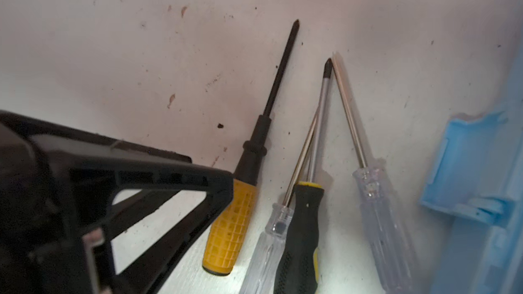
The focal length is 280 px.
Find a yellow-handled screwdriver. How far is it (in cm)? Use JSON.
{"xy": [229, 228], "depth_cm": 16.7}
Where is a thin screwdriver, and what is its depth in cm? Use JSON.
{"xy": [298, 268], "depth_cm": 15.5}
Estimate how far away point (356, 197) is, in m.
0.172
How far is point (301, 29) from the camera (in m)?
0.188
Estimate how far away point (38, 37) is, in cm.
23.9
